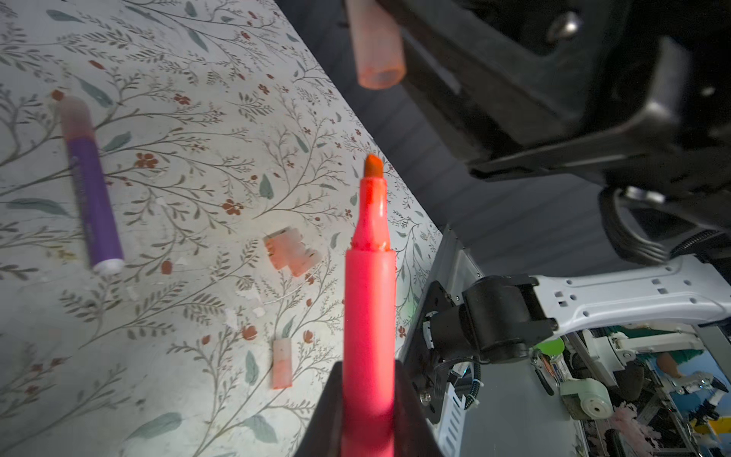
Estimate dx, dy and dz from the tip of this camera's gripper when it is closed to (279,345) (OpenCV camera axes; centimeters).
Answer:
(-7.5, 4.5, 13.1)

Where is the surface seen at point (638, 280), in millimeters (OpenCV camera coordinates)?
(303, 54, 285)

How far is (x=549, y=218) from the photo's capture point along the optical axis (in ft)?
1.75

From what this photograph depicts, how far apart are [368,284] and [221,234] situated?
8.54 inches

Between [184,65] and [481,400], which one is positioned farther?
[481,400]

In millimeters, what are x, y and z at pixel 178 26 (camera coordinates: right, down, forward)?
(-231, -231, 315)

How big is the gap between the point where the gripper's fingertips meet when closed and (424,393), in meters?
0.27

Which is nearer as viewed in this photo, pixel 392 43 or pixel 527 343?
pixel 392 43

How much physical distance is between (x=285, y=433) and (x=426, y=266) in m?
0.33

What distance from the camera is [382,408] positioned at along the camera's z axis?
0.07m

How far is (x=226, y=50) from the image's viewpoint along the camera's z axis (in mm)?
358

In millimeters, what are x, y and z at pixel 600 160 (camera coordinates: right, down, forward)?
(73, -20, 80)

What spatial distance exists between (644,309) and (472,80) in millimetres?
352

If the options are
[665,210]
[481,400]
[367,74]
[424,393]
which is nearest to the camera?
[367,74]

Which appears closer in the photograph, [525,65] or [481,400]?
[525,65]

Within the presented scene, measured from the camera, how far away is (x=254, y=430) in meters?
0.19

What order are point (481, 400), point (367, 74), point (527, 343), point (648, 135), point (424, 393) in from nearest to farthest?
point (648, 135) < point (367, 74) < point (527, 343) < point (424, 393) < point (481, 400)

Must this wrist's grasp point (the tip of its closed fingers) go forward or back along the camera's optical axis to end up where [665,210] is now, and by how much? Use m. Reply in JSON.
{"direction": "forward", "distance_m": 0.021}

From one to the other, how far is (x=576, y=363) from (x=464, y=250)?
0.73m

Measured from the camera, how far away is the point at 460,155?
118mm

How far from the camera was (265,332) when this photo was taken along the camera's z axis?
227mm

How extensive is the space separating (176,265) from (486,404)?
0.46 m

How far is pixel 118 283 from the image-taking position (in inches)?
6.89

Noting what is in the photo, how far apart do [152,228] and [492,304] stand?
1.110ft

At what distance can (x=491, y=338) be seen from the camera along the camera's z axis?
0.939ft

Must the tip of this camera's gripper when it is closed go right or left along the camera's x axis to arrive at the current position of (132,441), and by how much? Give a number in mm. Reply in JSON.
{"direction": "left", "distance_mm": 135}

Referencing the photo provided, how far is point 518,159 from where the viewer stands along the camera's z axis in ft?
0.32
